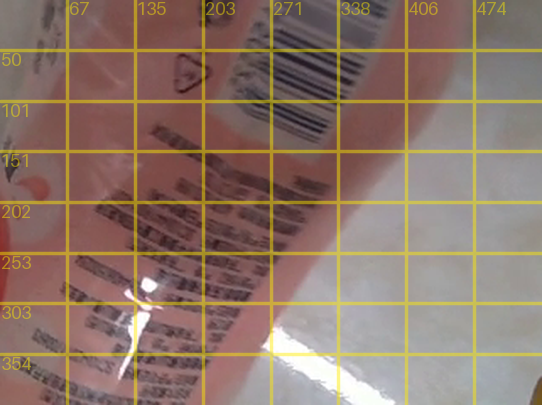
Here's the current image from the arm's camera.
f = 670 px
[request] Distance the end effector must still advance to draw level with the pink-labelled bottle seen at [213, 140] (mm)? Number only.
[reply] 12
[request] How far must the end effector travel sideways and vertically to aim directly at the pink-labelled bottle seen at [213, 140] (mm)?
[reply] right by 1; up by 35
